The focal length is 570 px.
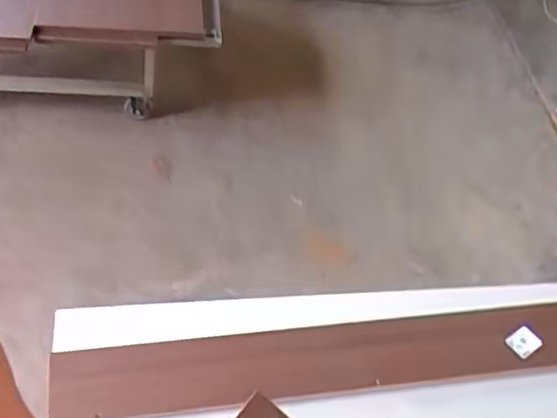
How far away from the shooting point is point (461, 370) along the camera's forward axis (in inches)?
41.67

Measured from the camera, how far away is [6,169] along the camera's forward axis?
1.62 m

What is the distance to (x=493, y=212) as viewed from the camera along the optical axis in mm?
1902

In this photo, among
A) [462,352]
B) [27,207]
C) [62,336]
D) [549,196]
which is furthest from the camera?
[549,196]

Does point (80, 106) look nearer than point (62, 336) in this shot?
No

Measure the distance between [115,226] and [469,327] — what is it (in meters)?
0.95

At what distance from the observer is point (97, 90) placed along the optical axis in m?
1.62

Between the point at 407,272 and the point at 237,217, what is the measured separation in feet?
1.68

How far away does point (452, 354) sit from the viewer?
3.515ft

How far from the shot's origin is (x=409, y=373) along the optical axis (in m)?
1.03

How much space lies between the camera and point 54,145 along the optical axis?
165.7 cm

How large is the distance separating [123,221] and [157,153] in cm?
24.6

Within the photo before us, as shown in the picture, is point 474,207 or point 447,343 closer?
point 447,343

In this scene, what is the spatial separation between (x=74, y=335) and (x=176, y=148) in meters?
0.87

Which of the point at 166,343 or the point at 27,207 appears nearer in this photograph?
the point at 166,343

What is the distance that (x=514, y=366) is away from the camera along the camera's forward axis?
1086 millimetres

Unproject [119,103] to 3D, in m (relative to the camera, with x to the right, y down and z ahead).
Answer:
(-0.481, -0.318, 1.655)

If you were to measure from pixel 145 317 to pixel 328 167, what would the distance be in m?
0.98

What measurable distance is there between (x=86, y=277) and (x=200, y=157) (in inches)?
19.88

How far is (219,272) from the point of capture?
5.148ft

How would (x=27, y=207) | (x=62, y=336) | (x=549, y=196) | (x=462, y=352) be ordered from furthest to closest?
1. (x=549, y=196)
2. (x=27, y=207)
3. (x=462, y=352)
4. (x=62, y=336)

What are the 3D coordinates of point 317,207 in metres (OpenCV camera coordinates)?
(0.112, -0.006, 1.783)

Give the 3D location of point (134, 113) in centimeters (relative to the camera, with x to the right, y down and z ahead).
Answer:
(-44.9, -29.8, 171.1)
